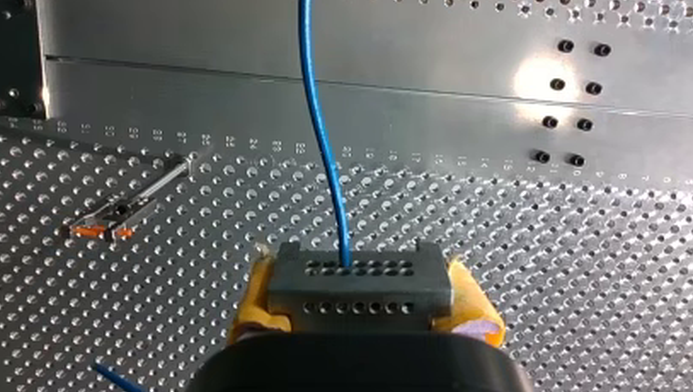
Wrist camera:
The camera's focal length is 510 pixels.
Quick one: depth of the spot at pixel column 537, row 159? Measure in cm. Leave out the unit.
43.9
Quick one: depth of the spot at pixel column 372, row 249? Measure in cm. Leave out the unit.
46.6
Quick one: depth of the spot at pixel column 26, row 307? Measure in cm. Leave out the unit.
48.3
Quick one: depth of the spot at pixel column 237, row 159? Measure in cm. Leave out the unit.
44.2
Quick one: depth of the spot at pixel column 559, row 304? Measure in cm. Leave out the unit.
48.1
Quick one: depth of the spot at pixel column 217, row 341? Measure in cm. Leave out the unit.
49.7
